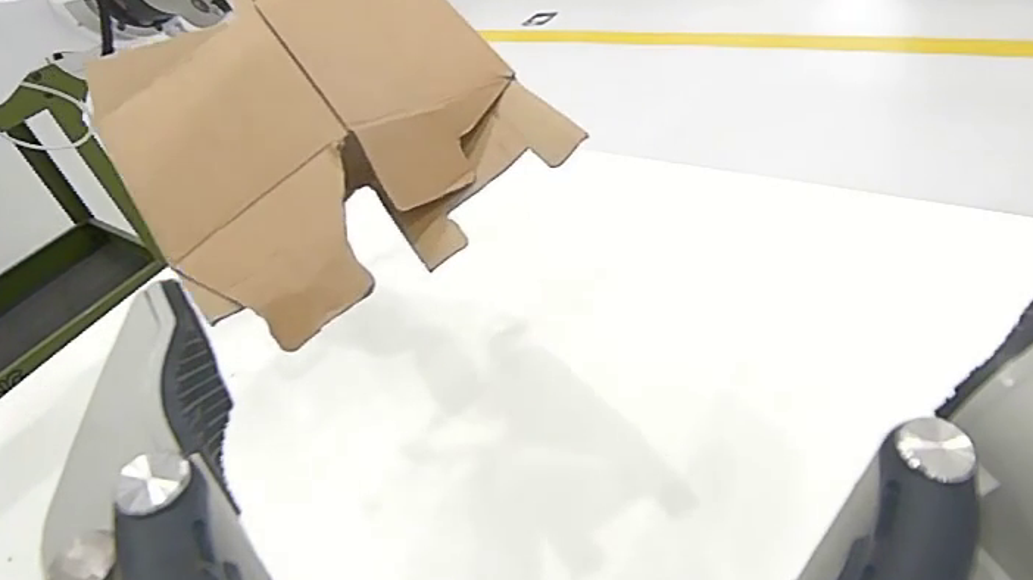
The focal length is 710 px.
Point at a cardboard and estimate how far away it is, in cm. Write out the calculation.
Location: (342, 75)
Edges: (158, 243), (462, 19)
Span in pixels = sqrt((462 - 158)**2 + (243 - 19)**2) = 378 px
Physical span ~ 15.9 cm
Depth = focal length * physical span / span in pixels = 710 * 15.9 / 378 = 29.9 cm
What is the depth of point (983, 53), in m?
1.799
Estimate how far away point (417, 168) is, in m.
0.290
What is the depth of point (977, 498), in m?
0.071
